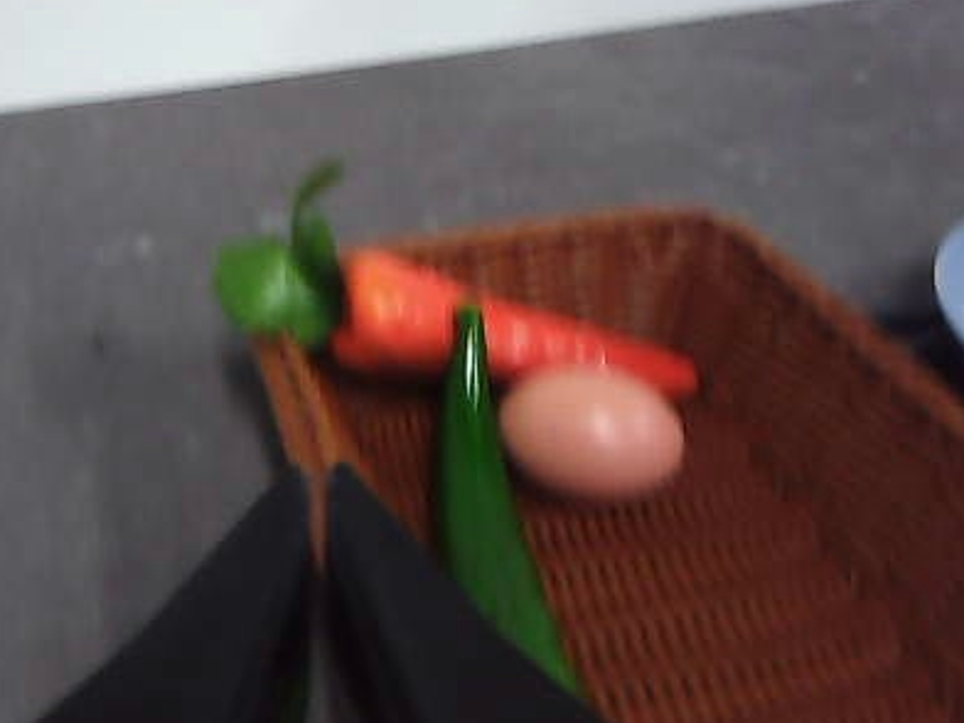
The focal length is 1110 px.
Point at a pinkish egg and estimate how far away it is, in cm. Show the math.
Position in the image: (593, 429)
Edges: (502, 434), (682, 434)
Size in the image = 682 - 502 = 180 px
Actual size ≈ 5.7 cm
Depth = focal length × actual size / size in the image = 1110 × 5.7 / 180 = 35.1 cm
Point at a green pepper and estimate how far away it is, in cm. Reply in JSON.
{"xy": [490, 507], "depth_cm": 33.7}
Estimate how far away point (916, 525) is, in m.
0.329
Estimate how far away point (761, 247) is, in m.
0.416
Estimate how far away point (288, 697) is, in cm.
10.0
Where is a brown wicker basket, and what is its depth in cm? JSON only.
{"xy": [743, 623], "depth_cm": 33.0}
